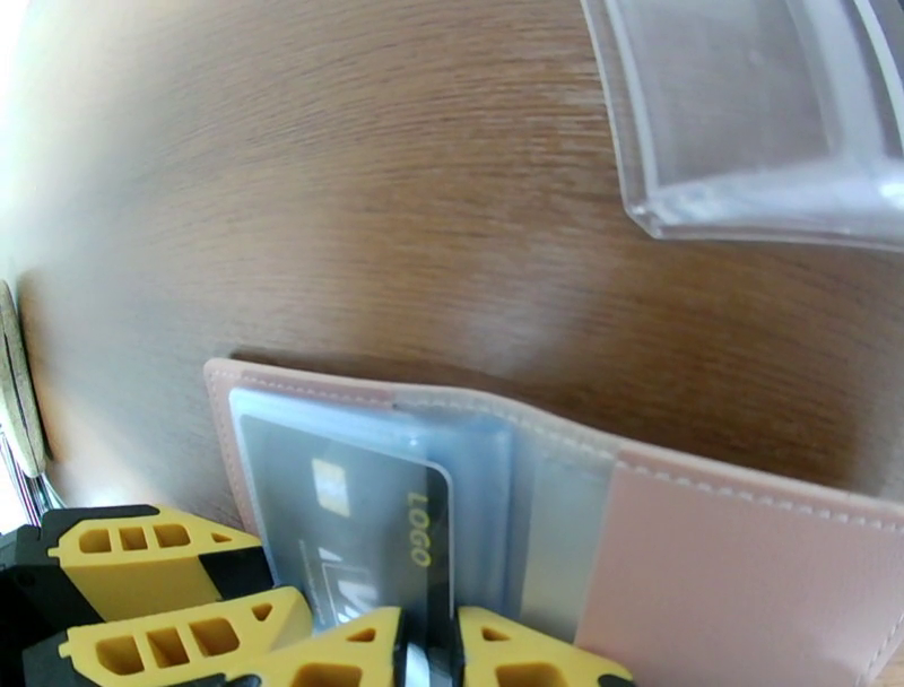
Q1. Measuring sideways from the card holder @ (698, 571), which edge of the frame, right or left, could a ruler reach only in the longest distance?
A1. left

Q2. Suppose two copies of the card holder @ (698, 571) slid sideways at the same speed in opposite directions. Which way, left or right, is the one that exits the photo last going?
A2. left

